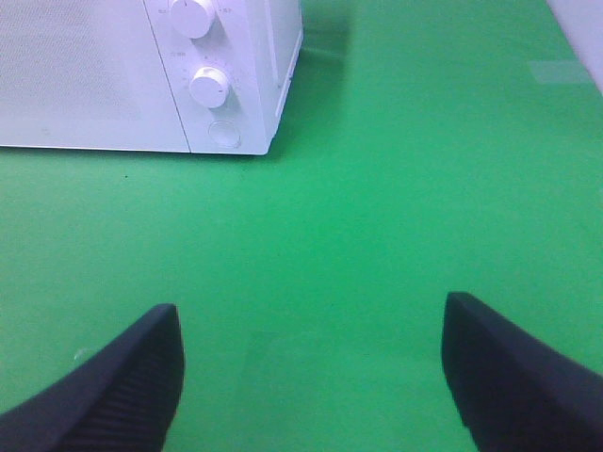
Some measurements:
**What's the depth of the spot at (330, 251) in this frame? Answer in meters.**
0.447 m

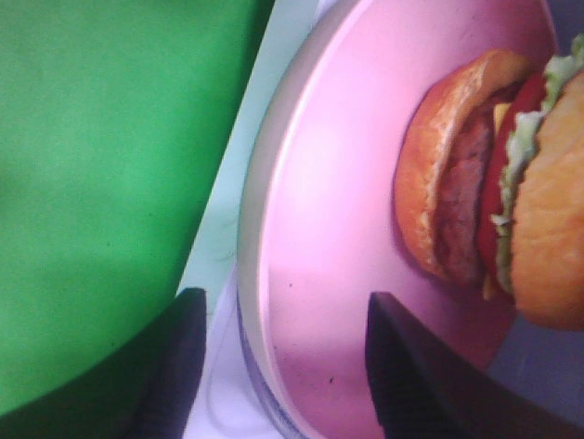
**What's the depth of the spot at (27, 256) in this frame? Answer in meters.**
0.157 m

